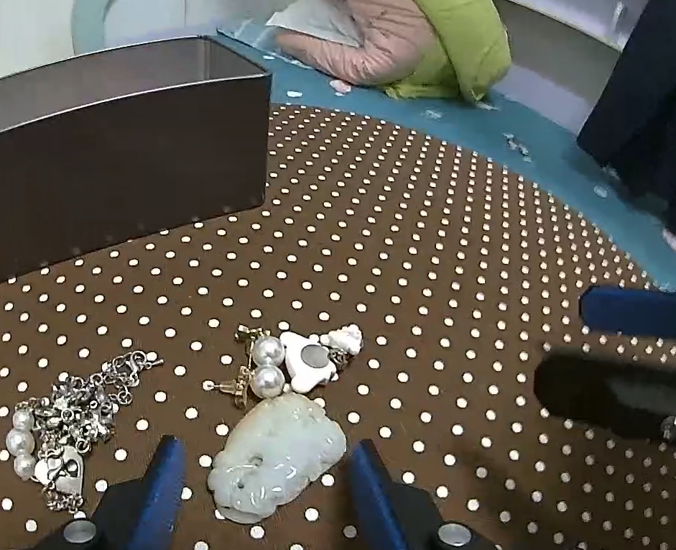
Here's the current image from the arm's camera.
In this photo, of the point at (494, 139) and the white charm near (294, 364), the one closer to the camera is the white charm near (294, 364).
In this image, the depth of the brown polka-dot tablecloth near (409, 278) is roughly 7.6 inches.
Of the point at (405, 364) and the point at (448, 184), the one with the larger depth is the point at (448, 184).
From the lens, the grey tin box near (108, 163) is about 6.0 inches away.
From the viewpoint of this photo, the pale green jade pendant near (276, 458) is 4.5 inches away.
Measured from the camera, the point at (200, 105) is 6.4 inches away.
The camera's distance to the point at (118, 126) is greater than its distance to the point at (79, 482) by 1.8 inches.
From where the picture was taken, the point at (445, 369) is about 6.3 inches away.
